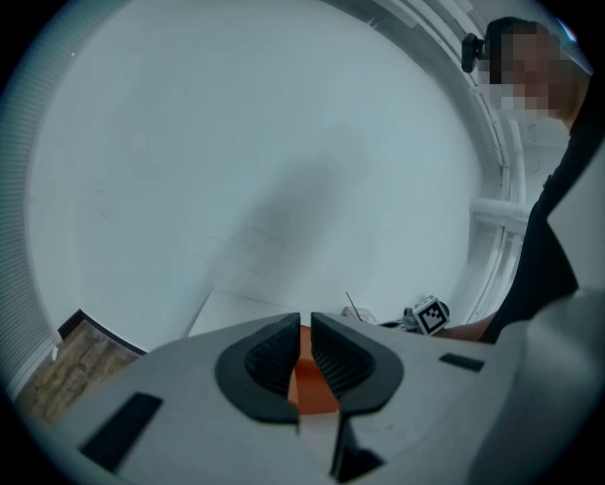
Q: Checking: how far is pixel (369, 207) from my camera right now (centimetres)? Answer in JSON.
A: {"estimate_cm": 61.4}
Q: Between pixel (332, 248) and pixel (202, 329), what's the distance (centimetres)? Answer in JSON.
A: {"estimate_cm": 55.3}
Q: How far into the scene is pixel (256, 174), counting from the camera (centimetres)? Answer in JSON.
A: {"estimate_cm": 48.2}
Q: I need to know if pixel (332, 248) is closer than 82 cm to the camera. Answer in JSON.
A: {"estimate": true}
